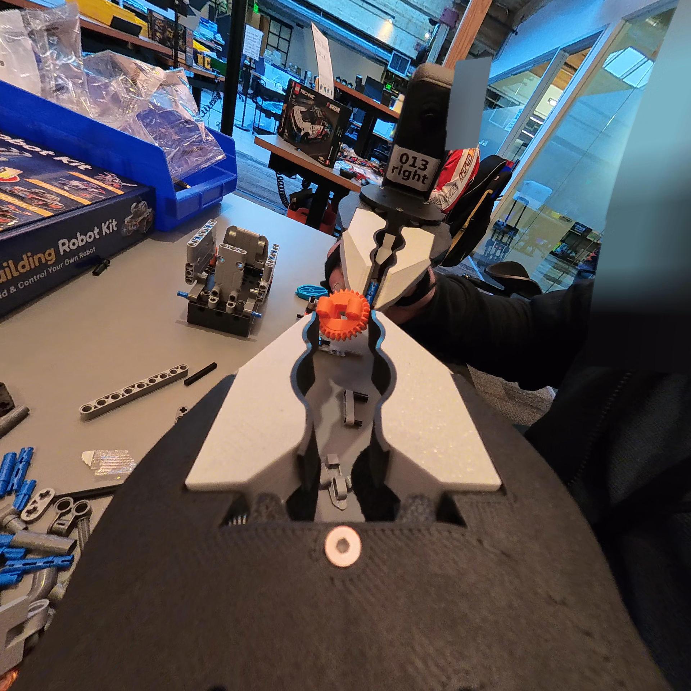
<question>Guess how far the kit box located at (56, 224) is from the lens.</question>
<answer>about 9.2 inches</answer>
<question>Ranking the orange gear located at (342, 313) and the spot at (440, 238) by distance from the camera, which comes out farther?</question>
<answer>the spot at (440, 238)</answer>
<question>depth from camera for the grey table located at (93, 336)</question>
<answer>about 9.3 inches</answer>
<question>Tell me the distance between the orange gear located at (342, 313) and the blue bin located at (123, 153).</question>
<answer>about 14.1 inches</answer>
